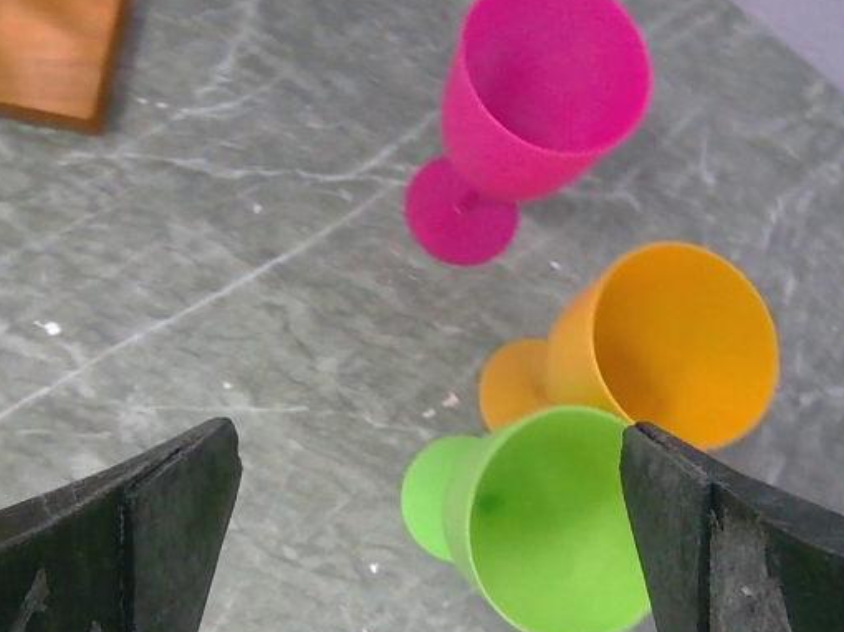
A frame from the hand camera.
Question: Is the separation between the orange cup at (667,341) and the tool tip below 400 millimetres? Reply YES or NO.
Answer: YES

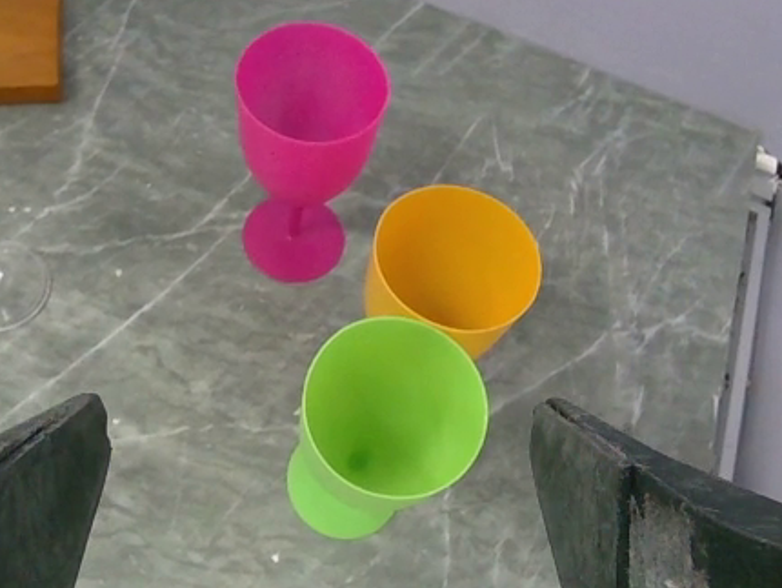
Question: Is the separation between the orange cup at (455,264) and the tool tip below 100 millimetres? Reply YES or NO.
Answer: NO

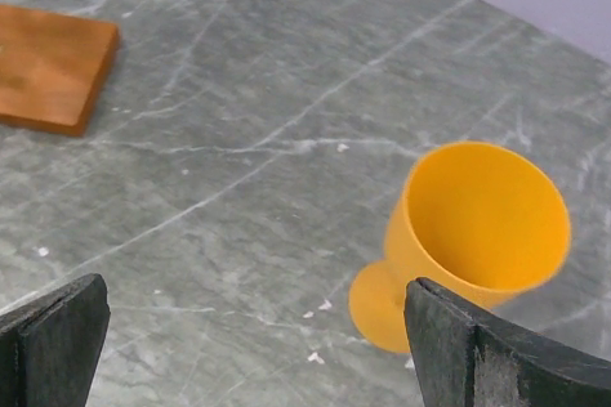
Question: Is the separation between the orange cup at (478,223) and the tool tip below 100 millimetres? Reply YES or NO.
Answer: NO

